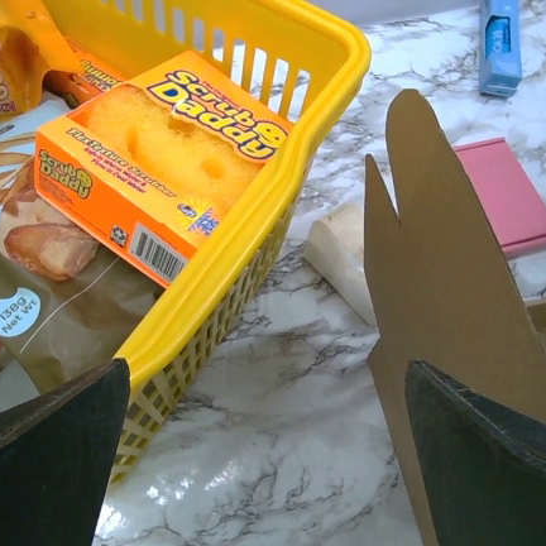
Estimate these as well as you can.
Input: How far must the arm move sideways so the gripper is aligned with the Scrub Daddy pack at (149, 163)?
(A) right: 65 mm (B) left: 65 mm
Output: B
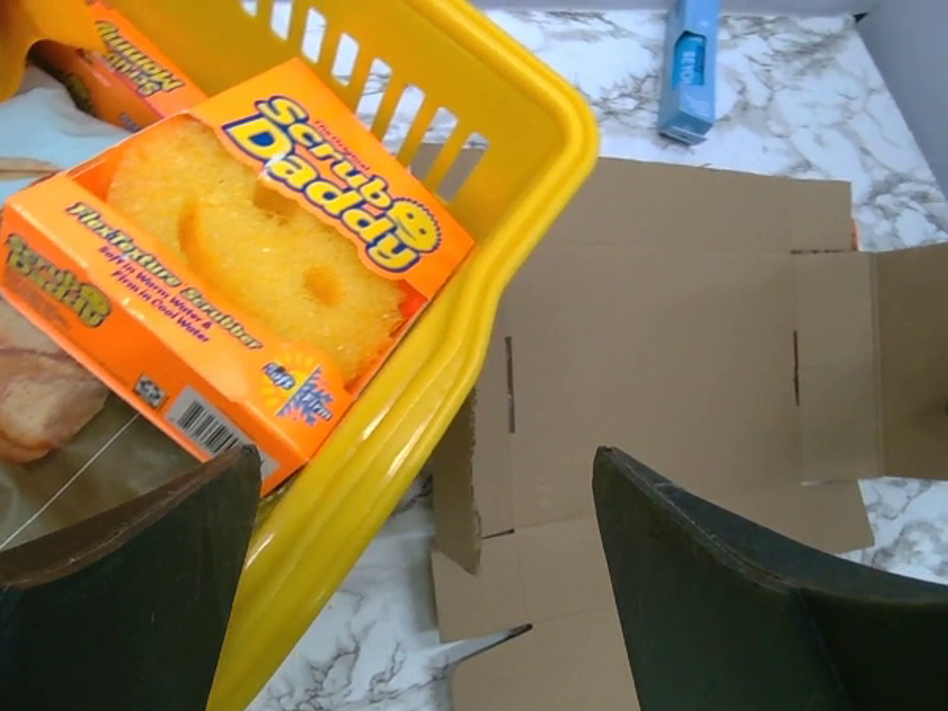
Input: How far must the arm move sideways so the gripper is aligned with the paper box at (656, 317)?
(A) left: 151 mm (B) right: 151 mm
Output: B
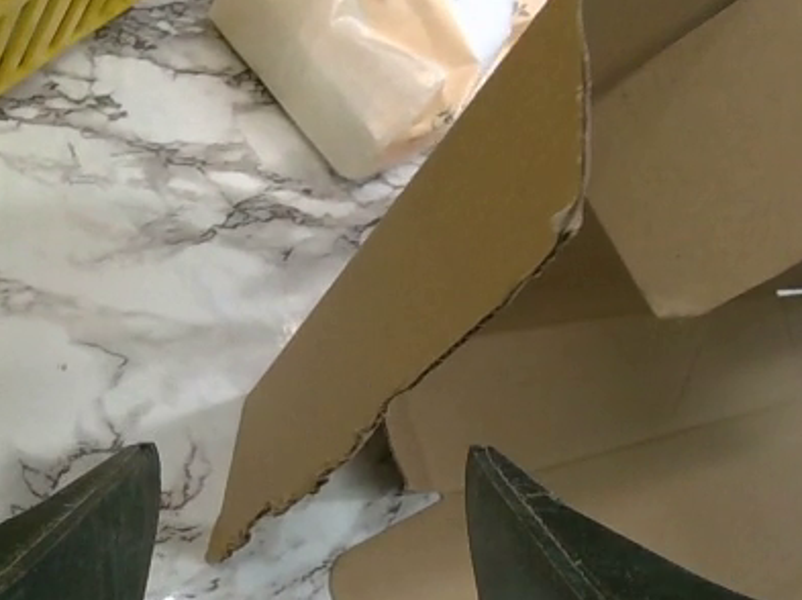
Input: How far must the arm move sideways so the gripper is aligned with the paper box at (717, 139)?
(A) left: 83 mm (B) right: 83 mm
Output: B
